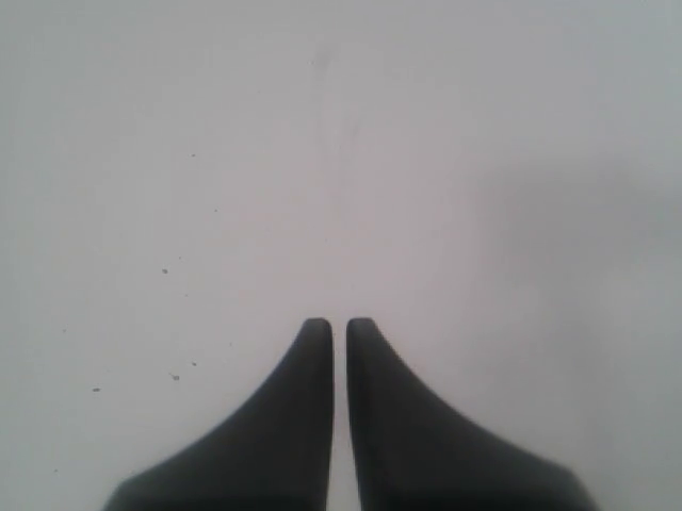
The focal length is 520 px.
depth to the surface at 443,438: 64 mm
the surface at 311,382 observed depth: 86 mm
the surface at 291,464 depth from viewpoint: 62 mm
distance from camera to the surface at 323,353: 101 mm
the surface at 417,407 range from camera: 74 mm
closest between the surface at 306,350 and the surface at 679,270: the surface at 306,350
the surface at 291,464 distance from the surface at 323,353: 39 mm
